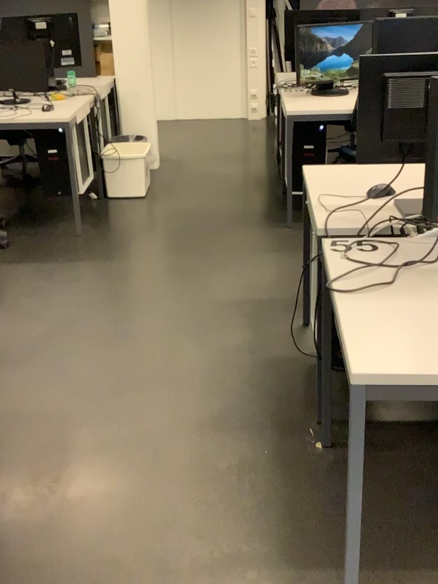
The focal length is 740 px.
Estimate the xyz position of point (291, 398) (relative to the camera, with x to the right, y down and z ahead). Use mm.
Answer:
(270, 394, 2779)

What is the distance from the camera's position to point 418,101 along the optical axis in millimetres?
2306

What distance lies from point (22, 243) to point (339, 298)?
9.71ft

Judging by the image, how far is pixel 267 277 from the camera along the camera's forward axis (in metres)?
3.81

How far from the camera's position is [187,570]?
2020mm

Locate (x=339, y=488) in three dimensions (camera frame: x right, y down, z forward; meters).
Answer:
(0.37, 0.60, 2.32)

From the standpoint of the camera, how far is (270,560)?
2043mm

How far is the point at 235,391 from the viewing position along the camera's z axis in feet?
9.30

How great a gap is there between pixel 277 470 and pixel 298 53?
122 inches

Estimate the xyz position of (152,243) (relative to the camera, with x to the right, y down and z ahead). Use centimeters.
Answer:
(-38, -29, 431)

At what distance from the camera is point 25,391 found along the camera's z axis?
2.87 m

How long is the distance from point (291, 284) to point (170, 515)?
1.74 m

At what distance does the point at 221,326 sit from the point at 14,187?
214 centimetres

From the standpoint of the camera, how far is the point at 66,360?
122 inches

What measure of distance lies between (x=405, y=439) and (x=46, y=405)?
129cm

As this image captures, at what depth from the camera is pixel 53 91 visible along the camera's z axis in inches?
181

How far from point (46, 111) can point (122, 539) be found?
9.71 feet

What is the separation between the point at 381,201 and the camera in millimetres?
2516
